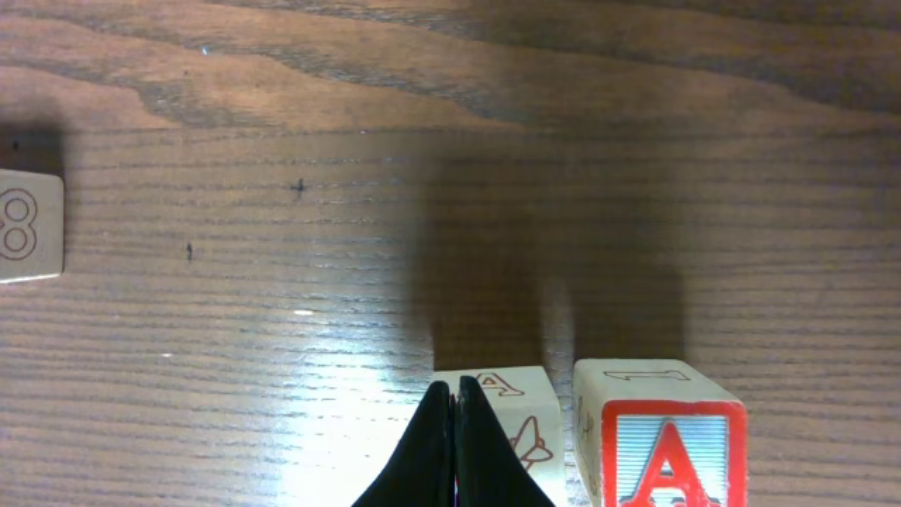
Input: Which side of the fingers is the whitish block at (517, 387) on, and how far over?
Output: 1.8 centimetres right
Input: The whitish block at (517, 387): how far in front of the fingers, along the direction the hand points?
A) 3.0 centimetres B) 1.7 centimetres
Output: B)
